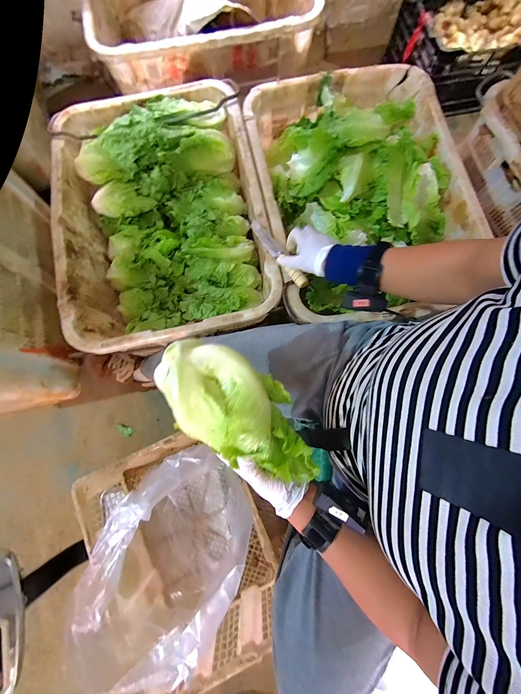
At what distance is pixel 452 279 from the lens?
0.351 meters

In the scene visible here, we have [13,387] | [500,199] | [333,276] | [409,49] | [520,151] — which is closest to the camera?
[333,276]

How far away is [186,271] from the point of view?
69.0 centimetres

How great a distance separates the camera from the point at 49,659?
29.40 inches

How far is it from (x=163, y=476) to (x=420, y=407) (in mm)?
466

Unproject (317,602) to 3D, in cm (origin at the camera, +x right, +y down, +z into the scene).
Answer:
(8.4, 38.0, 38.2)

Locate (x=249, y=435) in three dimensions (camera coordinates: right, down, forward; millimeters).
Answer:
(-13, 109, 318)

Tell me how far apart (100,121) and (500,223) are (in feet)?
3.737

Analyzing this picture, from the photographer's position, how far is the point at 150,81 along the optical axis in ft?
2.631

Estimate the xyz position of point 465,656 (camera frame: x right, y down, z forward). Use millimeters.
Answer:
(140, 211, 175)

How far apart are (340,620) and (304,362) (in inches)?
14.76

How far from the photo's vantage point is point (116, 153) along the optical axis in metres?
0.651

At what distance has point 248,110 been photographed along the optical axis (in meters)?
0.670

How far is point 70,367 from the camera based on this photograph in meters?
0.686

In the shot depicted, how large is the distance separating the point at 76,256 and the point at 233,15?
78.1 cm

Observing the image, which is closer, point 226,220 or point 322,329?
point 322,329

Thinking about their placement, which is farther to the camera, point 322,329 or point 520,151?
point 520,151

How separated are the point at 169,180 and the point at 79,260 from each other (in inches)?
12.64

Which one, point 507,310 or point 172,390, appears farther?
point 172,390

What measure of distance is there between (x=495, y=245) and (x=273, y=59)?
96.8 cm

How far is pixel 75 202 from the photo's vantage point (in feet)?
2.206

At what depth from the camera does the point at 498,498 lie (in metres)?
0.166

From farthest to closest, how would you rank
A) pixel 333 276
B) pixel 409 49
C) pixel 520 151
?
pixel 409 49 > pixel 520 151 > pixel 333 276
